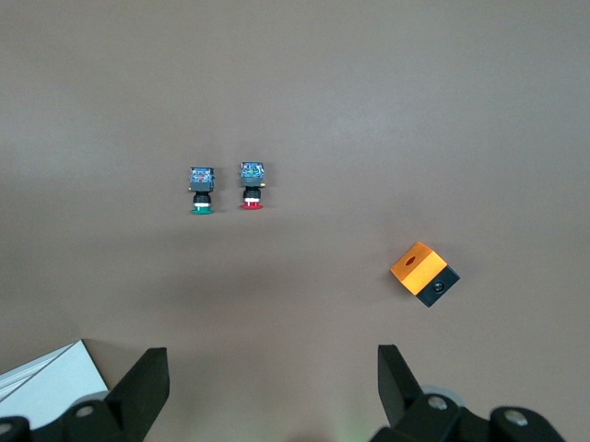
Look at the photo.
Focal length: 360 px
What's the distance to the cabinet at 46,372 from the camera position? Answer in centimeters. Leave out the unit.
57.5

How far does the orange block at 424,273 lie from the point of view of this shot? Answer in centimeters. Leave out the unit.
56.4

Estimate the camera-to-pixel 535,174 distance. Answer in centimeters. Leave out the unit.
61.5

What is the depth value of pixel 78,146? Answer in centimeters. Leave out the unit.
62.1

